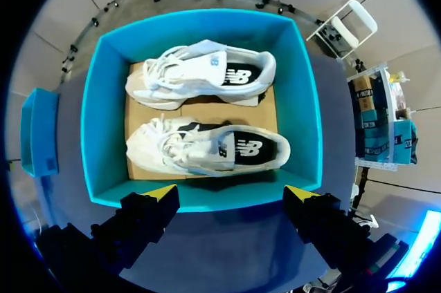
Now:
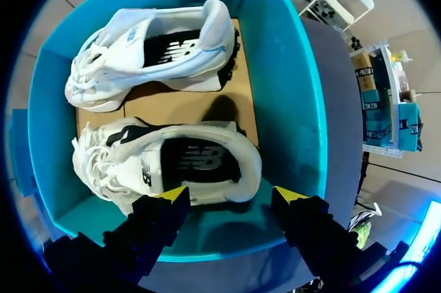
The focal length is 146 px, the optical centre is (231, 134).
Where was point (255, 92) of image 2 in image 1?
[278, 110]
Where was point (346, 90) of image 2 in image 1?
[341, 111]
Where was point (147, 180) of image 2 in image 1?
[223, 153]
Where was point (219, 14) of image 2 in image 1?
[273, 65]
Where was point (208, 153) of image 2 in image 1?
[251, 145]
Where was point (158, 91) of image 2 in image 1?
[212, 101]
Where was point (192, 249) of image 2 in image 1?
[249, 199]
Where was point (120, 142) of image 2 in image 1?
[197, 130]
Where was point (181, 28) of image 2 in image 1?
[236, 61]
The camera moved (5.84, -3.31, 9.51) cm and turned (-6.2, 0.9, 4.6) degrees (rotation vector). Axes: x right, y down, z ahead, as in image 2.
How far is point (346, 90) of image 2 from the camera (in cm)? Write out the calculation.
Match in image 1: (341, 111)
Lens distortion: too large to triangulate
Depth ≈ 25.5 cm
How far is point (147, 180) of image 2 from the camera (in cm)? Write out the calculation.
Match in image 1: (223, 153)
Lens distortion: too large to triangulate
Depth ≈ 10.6 cm
